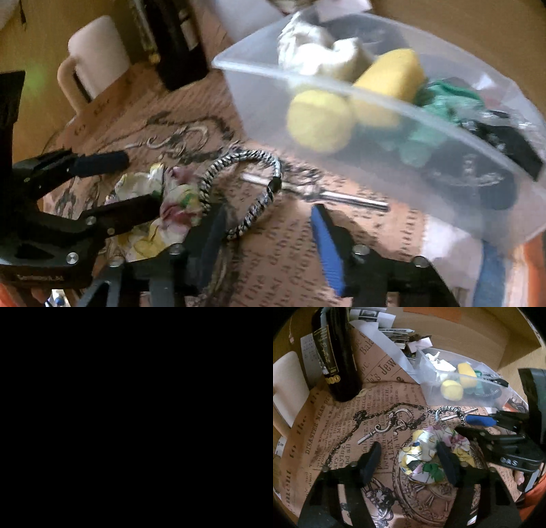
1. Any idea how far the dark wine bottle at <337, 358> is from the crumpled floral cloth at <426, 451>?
About 19.6 cm.
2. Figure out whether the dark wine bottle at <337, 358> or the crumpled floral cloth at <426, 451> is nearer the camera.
The crumpled floral cloth.
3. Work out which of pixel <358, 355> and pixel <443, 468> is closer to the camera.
Pixel <443, 468>.
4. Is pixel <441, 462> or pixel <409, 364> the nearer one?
Pixel <441, 462>.
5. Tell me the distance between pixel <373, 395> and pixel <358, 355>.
About 9.8 cm.
